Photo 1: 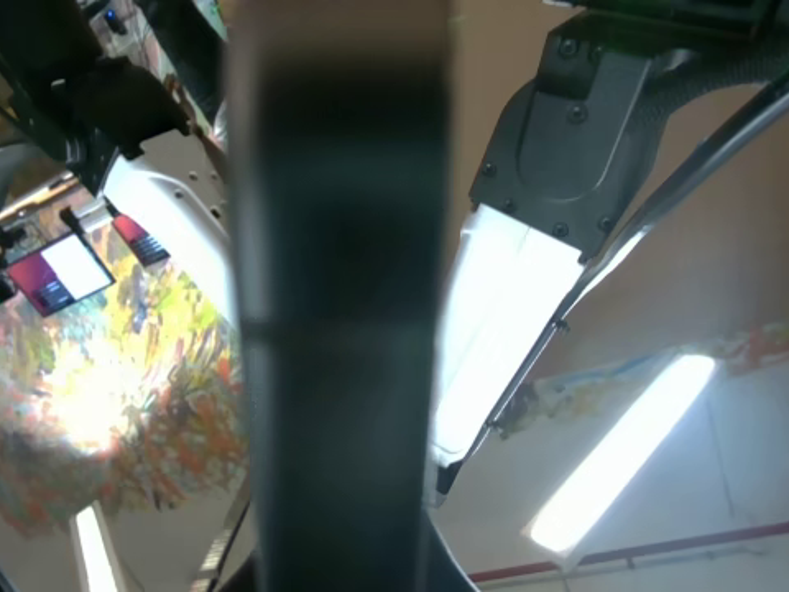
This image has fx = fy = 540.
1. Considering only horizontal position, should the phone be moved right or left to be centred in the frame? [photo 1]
right
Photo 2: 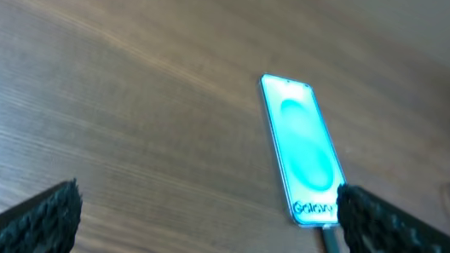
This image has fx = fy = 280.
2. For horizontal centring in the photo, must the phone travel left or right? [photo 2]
left
